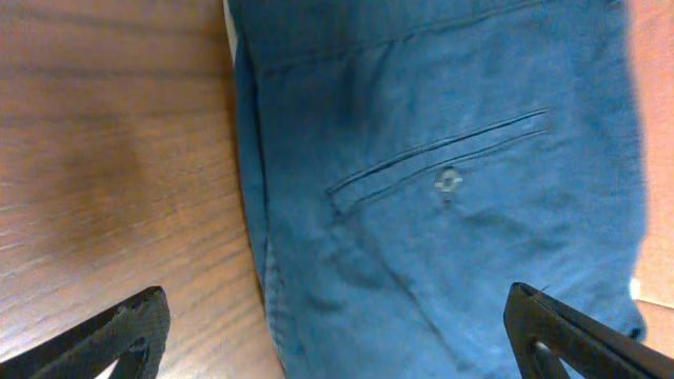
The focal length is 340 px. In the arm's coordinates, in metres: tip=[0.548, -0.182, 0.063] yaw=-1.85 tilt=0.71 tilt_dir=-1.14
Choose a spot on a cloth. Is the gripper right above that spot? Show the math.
Cloth: pixel (361, 75)
Spot straight below the gripper: (251, 267)
Gap right in the picture ≈ 0.052 m
Gap up in the picture ≈ 0.092 m
Picture right, in the arm's axes = (cos(yaw), sin(yaw)) = (cos(-1.85), sin(-1.85)) = (-0.276, -0.961)
Picture up, in the arm's axes = (-sin(yaw), cos(yaw)) = (0.961, -0.276)
Move = gap right · picture right + gap up · picture up = 0.052 · (-0.276, -0.961) + 0.092 · (0.961, -0.276) = (0.074, -0.075) m
New position = tip + move = (0.548, -0.182) + (0.074, -0.075) = (0.622, -0.257) m
Distance to move = √(0.074² + (-0.075)²) = 0.105 m
Lined up (within 0.02 m)? 0.105 ≥ 0.02, so no
